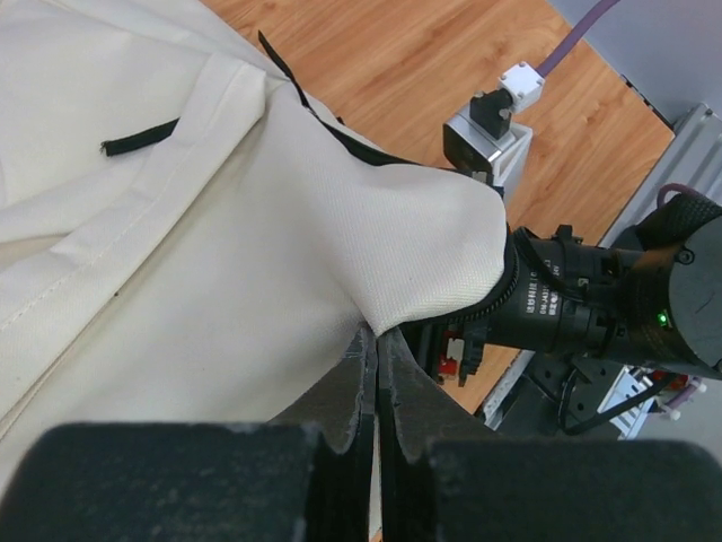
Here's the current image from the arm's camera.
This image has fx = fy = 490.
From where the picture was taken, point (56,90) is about 299 mm away.
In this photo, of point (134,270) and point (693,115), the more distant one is point (693,115).
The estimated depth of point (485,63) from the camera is 485 mm.
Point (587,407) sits 408 mm from the camera.
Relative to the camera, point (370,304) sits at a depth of 134 mm.
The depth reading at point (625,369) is 435 mm.
